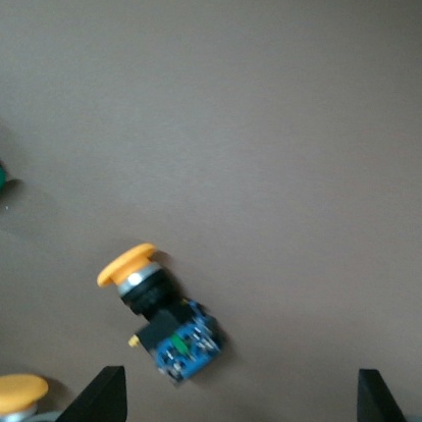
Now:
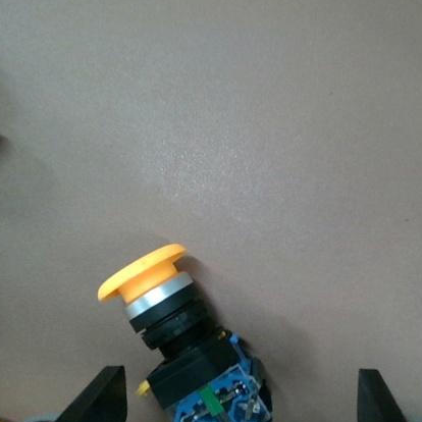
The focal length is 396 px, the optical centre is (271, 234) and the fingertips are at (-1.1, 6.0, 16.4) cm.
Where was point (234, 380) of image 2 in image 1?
[192, 328]
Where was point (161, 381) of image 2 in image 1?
[145, 334]
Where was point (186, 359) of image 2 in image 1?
[160, 318]
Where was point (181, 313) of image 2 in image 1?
[153, 288]
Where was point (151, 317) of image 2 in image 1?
[134, 293]
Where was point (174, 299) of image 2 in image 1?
[149, 280]
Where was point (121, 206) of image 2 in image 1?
[108, 220]
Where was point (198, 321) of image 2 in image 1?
[165, 293]
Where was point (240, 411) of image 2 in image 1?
[199, 349]
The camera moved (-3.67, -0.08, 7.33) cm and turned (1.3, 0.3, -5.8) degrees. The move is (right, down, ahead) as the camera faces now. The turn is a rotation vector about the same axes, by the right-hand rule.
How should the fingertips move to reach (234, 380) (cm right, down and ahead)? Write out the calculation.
Same point in image 1: (192, 328)
Lens distortion: small
Without the rotation = (192, 328) rotated by (-1.3, -0.3, 5.8) degrees = (180, 329)
Disparity in x = 180 - 234 = -54 px
Pixels from centre = 180 - 271 = -91 px
Depth = (focal length · move right - pixels from centre · move ahead) / disparity = (396 · (-3.67) - (-91) · 7.33) / (-54) = (-1453.32 - (-667.03)) / (-54) = -786.29 / (-54) = 14.6 cm
Right of the camera = (x - centre x) · depth / focal length = (234 - 271) · 14.6 / 396 = -1.4 cm
Down from the camera = (y - centre y) · depth / focal length = (380 - 234) · 14.6 / 396 = 5.4 cm
From the fingertips = (right, down, depth) - fingertips = (-1.4, 5.4, 14.6) - (-1.1, 6.0, 16.4) = (-0.3, -0.6, -1.8) cm
Is that point where the fingertips would close? yes
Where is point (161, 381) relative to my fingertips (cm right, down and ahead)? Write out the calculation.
Same point in image 1: (145, 334)
Lens distortion: small
Without the rotation = (145, 334) rotated by (-1.3, -0.3, 5.8) degrees = (132, 330)
Disparity in y = 330 - 381 = -51 px
Pixels from centre = 330 - 234 = 96 px
Depth = (focal length · move down - pixels from centre · move ahead) / disparity = (396 · (-0.08) - 96 · 7.33) / (-51) = (-31.68 - 703.68) / (-51) = -735.36 / (-51) = 14.4 cm
Right of the camera = (x - centre x) · depth / focal length = (161 - 271) · 14.4 / 396 = -4.0 cm
Down from the camera = (y - centre y) · depth / focal length = (381 - 234) · 14.4 / 396 = 5.3 cm
From the fingertips = (right, down, depth) - fingertips = (-4.0, 5.3, 14.4) - (-1.1, 6.0, 16.4) = (-2.9, -0.7, -2.0) cm
Is that point where the fingertips would close? maybe
